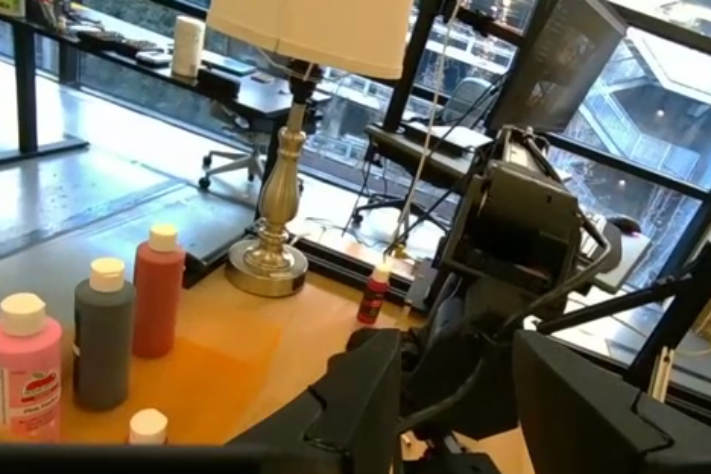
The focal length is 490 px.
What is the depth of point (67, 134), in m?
2.99
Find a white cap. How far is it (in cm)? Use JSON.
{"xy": [22, 306], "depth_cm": 37.2}
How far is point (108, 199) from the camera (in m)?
2.51
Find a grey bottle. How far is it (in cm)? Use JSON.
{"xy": [104, 292], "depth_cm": 44.6}
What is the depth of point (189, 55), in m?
1.99
